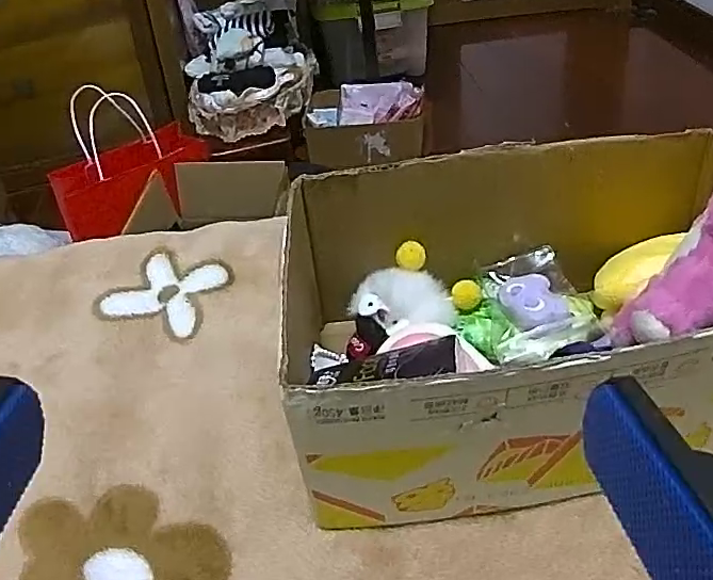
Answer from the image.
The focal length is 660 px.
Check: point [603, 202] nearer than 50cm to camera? yes
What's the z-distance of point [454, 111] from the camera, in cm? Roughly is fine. 156cm
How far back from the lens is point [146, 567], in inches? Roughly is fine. 11in
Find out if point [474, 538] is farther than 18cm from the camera yes
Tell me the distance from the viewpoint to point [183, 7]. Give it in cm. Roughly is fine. 131cm
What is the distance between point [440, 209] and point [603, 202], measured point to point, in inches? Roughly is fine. 4in
